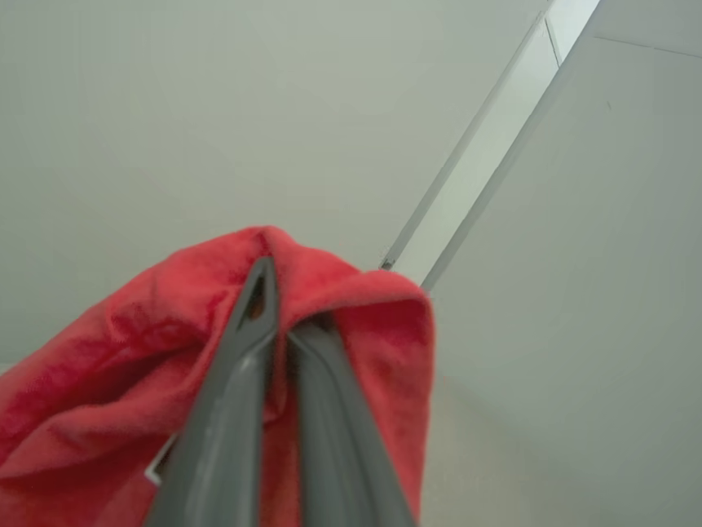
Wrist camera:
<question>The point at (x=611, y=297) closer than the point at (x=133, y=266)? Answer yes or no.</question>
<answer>no</answer>
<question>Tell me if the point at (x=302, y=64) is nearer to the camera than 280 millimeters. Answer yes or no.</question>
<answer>no</answer>
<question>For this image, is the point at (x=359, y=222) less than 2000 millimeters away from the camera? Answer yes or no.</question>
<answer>yes</answer>
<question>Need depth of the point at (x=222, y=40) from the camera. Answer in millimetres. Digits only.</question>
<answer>545</answer>
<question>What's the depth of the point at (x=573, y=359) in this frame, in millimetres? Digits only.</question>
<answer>879</answer>
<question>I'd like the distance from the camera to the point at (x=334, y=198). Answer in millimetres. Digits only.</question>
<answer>913</answer>
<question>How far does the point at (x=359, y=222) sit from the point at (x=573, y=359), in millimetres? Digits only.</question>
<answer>539</answer>
